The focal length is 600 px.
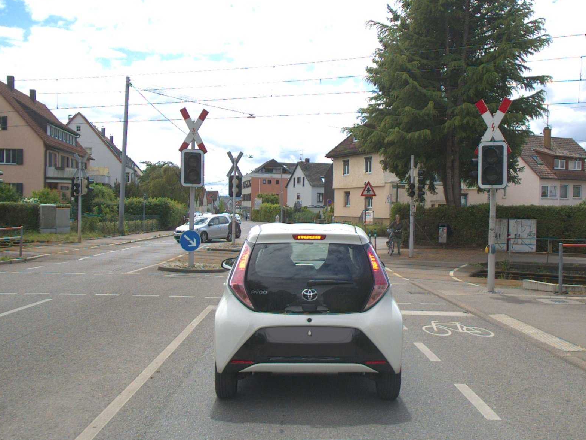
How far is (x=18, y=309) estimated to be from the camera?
33.1 feet

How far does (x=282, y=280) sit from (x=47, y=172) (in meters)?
54.3

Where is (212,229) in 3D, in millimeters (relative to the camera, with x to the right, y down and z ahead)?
(-4465, 502, 33683)

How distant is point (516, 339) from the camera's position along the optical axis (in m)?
8.03

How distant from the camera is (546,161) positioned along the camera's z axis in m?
59.5

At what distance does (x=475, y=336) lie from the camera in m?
8.16

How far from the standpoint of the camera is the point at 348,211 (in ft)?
184

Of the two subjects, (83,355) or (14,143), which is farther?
(14,143)

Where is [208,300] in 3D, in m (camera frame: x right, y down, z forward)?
(-1.58, 1.44, 11.37)

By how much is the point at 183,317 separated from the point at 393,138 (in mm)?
17154

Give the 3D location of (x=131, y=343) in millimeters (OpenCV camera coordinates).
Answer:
(-1937, 1413, 7309)

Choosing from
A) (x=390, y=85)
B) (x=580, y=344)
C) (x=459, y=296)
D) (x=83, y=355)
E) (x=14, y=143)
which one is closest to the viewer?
(x=83, y=355)

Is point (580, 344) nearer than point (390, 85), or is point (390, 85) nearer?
point (580, 344)

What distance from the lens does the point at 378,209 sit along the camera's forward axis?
51.4m

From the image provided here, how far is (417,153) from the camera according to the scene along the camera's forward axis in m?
27.1

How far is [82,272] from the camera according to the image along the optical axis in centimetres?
1654

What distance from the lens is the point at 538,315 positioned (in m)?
9.95

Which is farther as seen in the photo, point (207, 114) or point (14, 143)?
point (14, 143)

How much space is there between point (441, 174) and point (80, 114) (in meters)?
61.0

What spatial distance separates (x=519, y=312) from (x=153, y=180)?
67468mm

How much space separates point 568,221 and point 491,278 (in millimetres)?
9267

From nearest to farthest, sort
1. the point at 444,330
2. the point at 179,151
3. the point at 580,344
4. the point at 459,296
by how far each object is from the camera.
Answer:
1. the point at 580,344
2. the point at 444,330
3. the point at 459,296
4. the point at 179,151

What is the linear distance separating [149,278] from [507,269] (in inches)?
552
